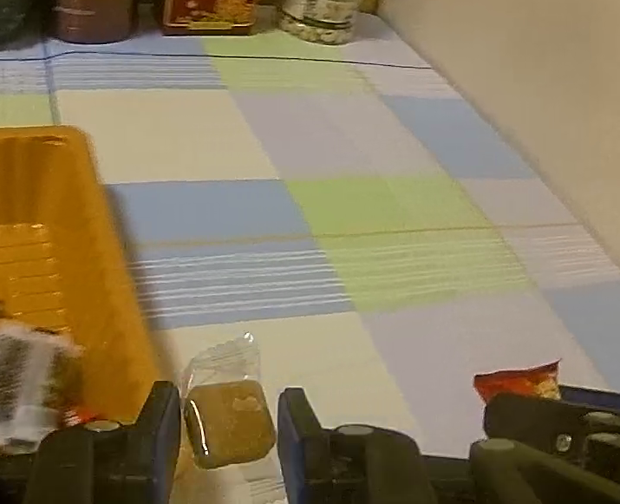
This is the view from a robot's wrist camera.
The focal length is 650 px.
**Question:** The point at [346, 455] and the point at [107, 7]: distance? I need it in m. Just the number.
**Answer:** 0.631

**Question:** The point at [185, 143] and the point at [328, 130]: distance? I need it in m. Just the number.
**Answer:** 0.146

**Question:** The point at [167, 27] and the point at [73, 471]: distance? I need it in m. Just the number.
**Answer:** 0.664

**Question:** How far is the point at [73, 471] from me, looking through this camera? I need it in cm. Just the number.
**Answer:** 8.3

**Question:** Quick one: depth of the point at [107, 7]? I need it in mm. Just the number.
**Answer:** 620

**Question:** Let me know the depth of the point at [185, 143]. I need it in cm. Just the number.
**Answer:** 54.2

